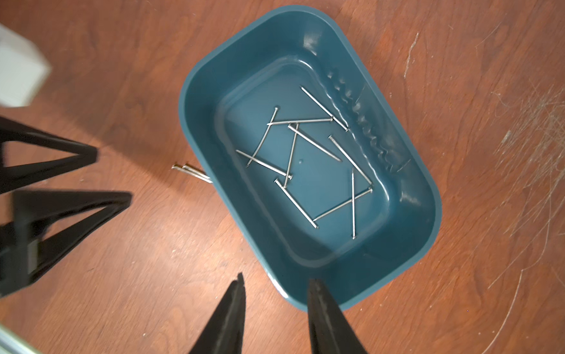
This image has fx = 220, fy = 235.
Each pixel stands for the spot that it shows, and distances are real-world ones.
Q1. How much distance lies between the spot at pixel (179, 244) and the spot at pixel (111, 244), point to point?
A1. As the crow flies, the spot at pixel (179, 244) to the spot at pixel (111, 244) is 8.1 centimetres.

Q2. How much greater is the camera distance to the spot at pixel (179, 244) than to the spot at pixel (24, 282)?
A2. The depth offset of the spot at pixel (179, 244) relative to the spot at pixel (24, 282) is 11.8 centimetres.

Q3. Looking at this photo, what's the depth of the spot at pixel (278, 58)?
A3. From where the picture was taken, the spot at pixel (278, 58) is about 24.7 centimetres away.

Q4. What is the depth value of the spot at pixel (301, 62)?
A4. Measured from the camera, the spot at pixel (301, 62) is 25.0 centimetres away.

